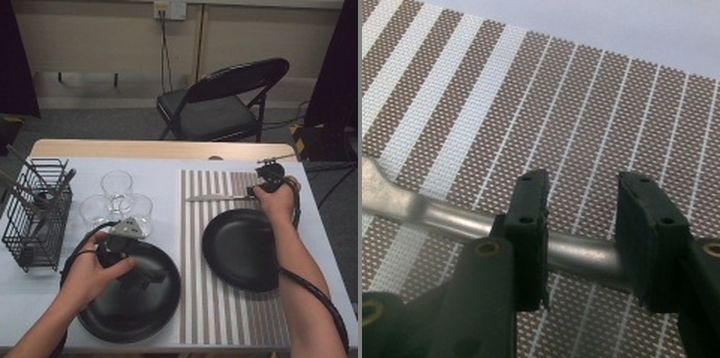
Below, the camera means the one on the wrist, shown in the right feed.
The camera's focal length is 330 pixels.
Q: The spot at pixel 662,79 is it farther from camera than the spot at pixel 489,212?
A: Yes.
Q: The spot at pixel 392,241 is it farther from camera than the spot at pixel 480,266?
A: Yes.
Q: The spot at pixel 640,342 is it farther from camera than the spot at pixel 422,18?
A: No.
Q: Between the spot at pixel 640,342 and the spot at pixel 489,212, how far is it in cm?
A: ~6.6 centimeters.
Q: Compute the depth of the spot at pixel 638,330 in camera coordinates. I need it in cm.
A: ~10.5 centimeters.
